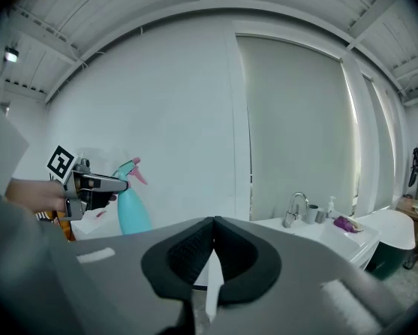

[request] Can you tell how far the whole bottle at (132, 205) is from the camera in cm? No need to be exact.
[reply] 24
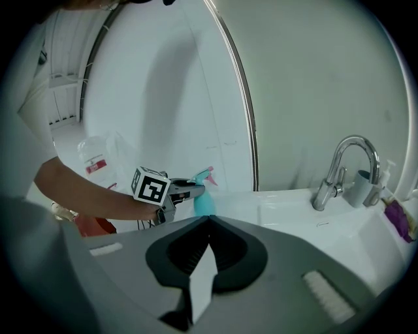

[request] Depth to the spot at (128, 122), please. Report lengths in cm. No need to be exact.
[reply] 48
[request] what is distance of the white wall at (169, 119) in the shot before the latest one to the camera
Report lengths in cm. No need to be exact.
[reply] 69
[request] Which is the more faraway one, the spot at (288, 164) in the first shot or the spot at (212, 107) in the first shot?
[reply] spot at (288, 164) in the first shot
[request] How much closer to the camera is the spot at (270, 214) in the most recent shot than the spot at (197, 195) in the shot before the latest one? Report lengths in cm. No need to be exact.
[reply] 42
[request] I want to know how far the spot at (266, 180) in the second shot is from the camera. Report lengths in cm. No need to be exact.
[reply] 45
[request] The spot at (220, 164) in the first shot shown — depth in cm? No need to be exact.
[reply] 67
